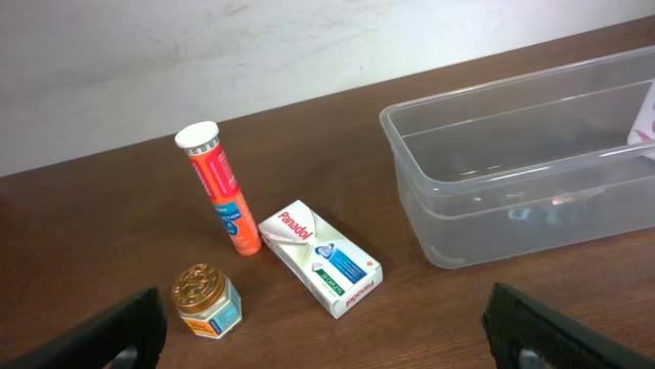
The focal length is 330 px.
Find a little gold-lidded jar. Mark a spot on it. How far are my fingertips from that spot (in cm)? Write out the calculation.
Where the fingertips would meet: at (325, 303), depth: about 9.5 cm
Little gold-lidded jar: at (206, 296), depth: about 24.3 cm
Forward = object depth - fingertip depth = 24.3 - 9.5 = 14.8 cm
Right of the fingertips: about -8.9 cm
Down from the fingertips: about 4.8 cm
Distance = sqrt(forward^2 + right^2 + down^2) = sqrt(14.8^2 + (-8.9)^2 + 4.8^2) = 17.9 cm
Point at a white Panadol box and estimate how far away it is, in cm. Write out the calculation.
Pixel: (338, 271)
Edges: (297, 274), (341, 234)
Size in the image = sqrt((341 - 297)^2 + (274 - 234)^2) = 59 px
Actual size: about 5.1 cm
Depth = focal length * actual size / size in the image = 330 * 5.1 / 59 = 28.5 cm
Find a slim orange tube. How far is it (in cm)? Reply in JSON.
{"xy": [197, 138], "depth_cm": 25.5}
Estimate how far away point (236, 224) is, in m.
0.309
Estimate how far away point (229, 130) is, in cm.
56.5
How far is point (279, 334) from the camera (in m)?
0.260
